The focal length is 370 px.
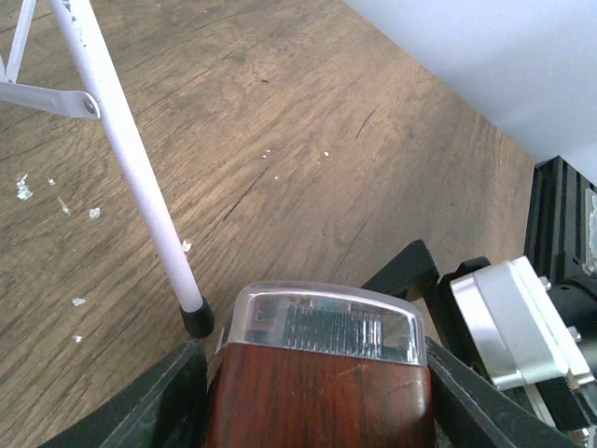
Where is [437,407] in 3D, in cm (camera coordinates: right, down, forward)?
(2.7, 3.6, 7.2)

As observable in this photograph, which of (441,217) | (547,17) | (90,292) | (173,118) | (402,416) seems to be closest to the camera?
(402,416)

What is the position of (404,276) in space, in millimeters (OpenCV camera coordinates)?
(58, 28, 206)

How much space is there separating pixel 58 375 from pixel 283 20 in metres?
0.438

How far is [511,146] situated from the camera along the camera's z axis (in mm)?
553

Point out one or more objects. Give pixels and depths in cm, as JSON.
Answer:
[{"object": "metronome", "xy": [322, 358], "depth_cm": 7.2}]

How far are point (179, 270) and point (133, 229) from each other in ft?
0.263

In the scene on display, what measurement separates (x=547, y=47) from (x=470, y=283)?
0.538 metres

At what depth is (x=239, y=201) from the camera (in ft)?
1.015

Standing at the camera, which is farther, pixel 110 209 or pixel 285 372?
pixel 110 209

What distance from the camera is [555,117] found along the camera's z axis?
56.1 cm

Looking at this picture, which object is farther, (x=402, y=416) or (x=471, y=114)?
(x=471, y=114)

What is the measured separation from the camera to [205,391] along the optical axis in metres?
0.091

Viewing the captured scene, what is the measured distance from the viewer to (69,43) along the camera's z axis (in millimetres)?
131

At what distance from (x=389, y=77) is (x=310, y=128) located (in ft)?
0.603

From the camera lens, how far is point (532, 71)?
0.534 m

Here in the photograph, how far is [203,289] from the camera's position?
263mm

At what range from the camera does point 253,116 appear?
360 mm
